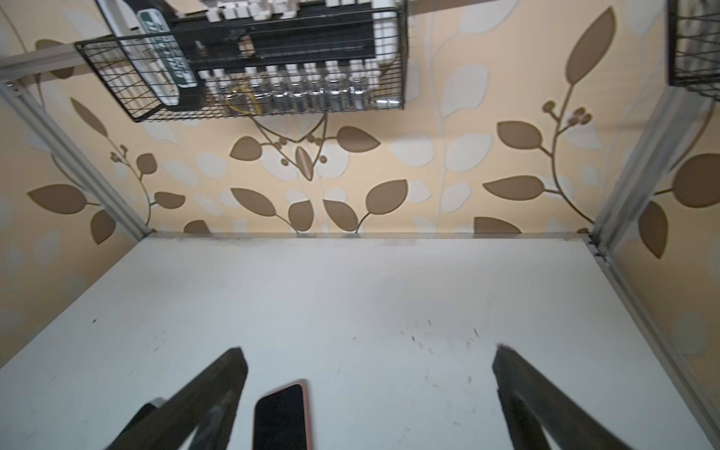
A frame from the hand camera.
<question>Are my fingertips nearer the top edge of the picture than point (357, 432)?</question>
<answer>Yes.</answer>
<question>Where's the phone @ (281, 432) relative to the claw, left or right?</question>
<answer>Left.</answer>
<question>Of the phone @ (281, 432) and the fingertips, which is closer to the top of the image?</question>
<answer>The fingertips.</answer>
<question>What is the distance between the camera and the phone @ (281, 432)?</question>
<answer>13.4 inches.</answer>
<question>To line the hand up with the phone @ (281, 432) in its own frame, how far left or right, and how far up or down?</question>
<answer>Left 4.6 inches, then down 11.9 inches.</answer>
